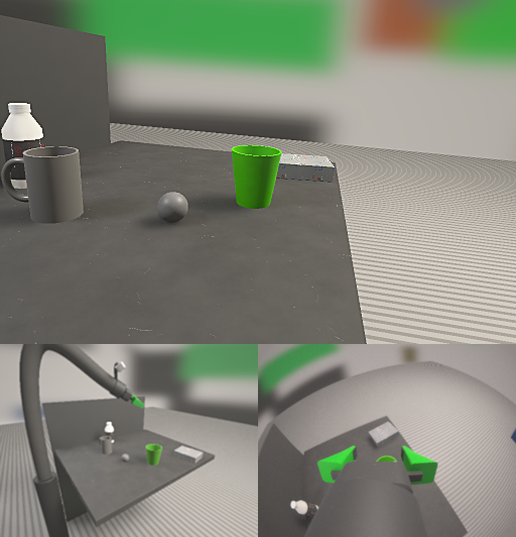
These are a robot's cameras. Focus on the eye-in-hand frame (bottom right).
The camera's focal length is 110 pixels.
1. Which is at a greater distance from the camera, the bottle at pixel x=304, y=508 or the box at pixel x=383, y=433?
the box
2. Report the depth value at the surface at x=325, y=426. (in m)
1.859 metres
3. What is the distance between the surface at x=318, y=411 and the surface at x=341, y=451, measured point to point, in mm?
2395 millimetres
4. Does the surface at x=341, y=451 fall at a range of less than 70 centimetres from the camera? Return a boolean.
true
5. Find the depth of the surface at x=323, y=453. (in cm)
57.5 centimetres
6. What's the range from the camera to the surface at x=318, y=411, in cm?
230.9 centimetres
